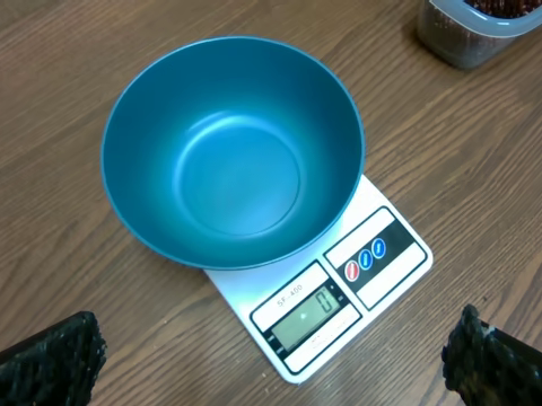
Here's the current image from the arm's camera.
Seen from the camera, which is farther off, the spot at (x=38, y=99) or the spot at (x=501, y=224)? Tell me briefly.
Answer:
Farther: the spot at (x=38, y=99)
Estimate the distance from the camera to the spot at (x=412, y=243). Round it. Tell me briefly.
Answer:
Estimated at 29 cm.
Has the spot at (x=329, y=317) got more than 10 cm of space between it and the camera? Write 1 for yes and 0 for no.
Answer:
1
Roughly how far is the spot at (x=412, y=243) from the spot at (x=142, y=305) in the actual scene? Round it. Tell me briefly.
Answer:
~22 cm
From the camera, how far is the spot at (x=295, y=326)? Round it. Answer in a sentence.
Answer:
The depth is 27 cm.
